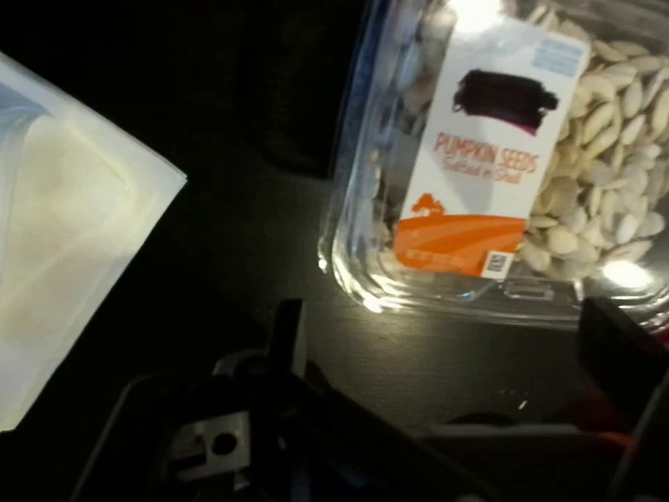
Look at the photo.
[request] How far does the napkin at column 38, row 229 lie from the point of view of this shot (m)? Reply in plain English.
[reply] Its depth is about 0.221 metres.
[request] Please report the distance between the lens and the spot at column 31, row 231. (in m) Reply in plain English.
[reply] Depth: 0.219 metres.
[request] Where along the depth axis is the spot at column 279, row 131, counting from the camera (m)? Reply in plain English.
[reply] Its depth is about 0.229 metres.
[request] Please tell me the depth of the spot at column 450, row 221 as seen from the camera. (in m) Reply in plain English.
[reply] 0.188 metres.
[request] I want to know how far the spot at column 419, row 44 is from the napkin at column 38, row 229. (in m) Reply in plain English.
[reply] They're about 0.173 metres apart.
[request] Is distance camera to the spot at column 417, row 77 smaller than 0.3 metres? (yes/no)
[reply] Yes.
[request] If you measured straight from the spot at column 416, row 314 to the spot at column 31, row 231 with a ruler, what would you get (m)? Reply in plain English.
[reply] About 0.194 metres, straight-line.
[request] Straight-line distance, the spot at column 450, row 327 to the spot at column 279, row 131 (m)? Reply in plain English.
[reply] About 0.153 metres apart.
